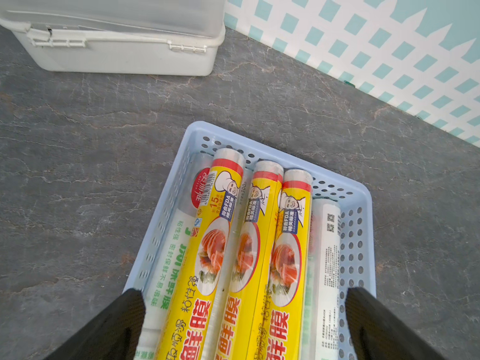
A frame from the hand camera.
> How far away along the pointing direction is the outermost silvery-white roll seen at column 319, row 353 from the gripper fingertips, in centimetres? A rough figure will do.
7
> Forward gap along the gripper's axis between gripper tips and the basket seen at column 206, row 137, in centimetres? A rough figure will do.
19
> Whether the basket seen at column 206, row 137 is to the gripper's right. Yes or no?
no
